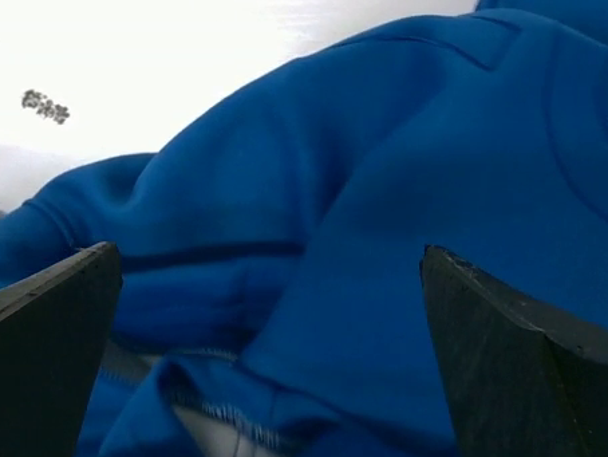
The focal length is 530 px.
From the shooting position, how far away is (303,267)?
210 mm

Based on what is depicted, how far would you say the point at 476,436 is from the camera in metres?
0.111

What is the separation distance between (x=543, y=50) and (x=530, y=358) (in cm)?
14.0

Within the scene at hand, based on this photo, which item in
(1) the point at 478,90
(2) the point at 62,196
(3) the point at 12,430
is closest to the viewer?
(3) the point at 12,430

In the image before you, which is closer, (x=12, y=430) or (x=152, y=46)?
(x=12, y=430)

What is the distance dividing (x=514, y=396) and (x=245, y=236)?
0.154m

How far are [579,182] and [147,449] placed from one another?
0.620 feet

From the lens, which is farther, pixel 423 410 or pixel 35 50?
pixel 35 50

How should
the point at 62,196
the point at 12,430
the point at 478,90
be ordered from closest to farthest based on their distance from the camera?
the point at 12,430 → the point at 478,90 → the point at 62,196

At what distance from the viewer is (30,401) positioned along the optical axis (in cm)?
10.0

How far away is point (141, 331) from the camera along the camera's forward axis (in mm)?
237

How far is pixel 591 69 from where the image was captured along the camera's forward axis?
186mm

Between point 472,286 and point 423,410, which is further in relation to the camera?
point 423,410

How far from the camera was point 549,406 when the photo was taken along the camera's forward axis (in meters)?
0.079

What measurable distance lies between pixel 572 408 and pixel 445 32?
0.507 ft

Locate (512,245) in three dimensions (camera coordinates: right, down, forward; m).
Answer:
(0.078, 0.006, 0.201)

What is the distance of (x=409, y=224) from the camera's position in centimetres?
20.3

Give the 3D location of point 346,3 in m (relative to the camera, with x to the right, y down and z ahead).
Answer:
(0.019, -0.104, 0.235)

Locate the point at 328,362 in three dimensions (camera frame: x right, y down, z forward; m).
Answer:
(0.010, 0.052, 0.211)

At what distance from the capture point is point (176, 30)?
0.249 m

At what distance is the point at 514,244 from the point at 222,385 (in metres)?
0.126

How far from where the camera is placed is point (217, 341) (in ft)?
0.782
